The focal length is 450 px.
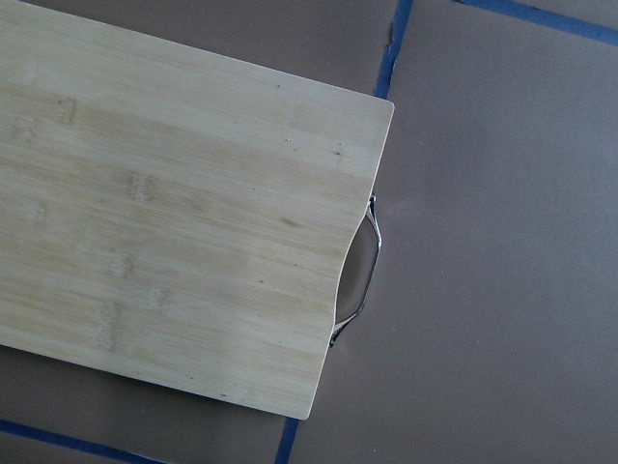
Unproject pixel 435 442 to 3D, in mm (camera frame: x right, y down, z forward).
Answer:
(100, 169, 356)

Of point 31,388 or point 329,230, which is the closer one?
point 329,230

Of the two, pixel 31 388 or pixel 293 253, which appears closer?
pixel 293 253

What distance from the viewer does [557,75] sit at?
32.5 cm

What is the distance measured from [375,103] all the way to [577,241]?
187mm

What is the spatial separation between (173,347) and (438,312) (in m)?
0.204

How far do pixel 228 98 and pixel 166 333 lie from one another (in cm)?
17.9

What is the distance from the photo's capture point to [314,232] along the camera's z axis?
12.80 inches

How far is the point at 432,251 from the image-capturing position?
33.9cm

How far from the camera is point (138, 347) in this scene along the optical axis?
33.6 centimetres

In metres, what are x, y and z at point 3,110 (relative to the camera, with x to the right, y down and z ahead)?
(-0.219, -0.085, 0.317)

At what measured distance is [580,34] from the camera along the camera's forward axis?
1.055 feet

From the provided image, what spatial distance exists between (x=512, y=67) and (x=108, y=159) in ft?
0.980

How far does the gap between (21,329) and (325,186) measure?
253 mm

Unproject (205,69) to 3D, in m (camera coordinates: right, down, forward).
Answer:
(-0.074, -0.113, 0.314)

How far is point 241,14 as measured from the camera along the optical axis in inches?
12.57

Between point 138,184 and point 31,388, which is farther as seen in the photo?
point 31,388

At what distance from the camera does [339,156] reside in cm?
31.9

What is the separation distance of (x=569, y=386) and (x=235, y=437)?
26.7cm

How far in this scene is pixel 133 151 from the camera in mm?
318

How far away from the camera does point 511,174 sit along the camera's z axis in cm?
33.3
